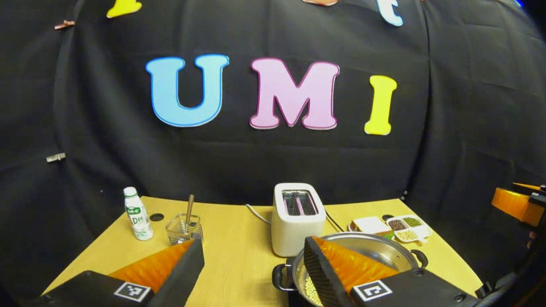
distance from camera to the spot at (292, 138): 87.8cm.
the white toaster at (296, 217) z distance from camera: 50.4cm.
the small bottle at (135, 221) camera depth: 51.0cm.
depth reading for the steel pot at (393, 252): 40.1cm.
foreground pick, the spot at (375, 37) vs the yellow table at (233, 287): The yellow table at (233, 287).
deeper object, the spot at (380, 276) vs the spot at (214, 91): The spot at (214, 91).
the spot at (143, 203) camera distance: 76.0cm.
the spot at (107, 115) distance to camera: 71.0cm.
